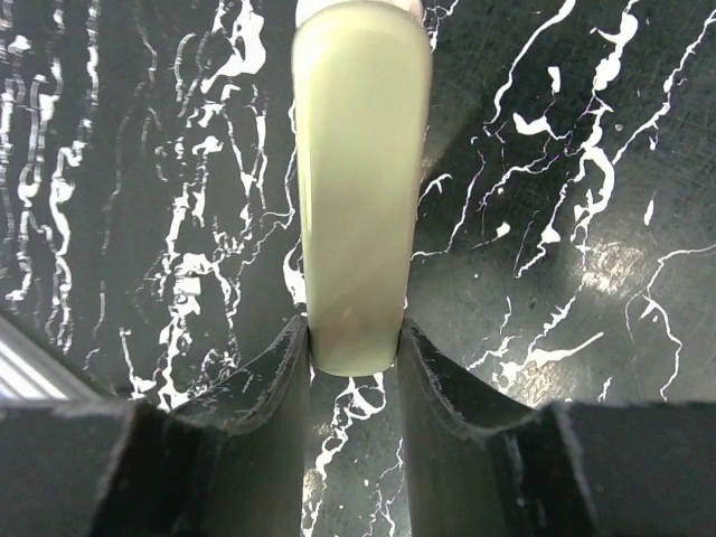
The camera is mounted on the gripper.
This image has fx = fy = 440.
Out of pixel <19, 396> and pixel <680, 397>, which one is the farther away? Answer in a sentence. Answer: Between pixel <19, 396> and pixel <680, 397>, the greater distance from the camera belongs to pixel <19, 396>.
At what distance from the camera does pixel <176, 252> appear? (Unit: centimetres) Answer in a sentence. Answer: The estimated depth of pixel <176, 252> from the camera is 29.9 cm.
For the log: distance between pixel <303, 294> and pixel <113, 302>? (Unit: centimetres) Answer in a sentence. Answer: The 3D distance between pixel <303, 294> and pixel <113, 302> comes to 17.5 cm.
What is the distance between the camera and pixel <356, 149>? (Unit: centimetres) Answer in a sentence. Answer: Seen from the camera, pixel <356, 149> lies at a depth of 9.4 cm.
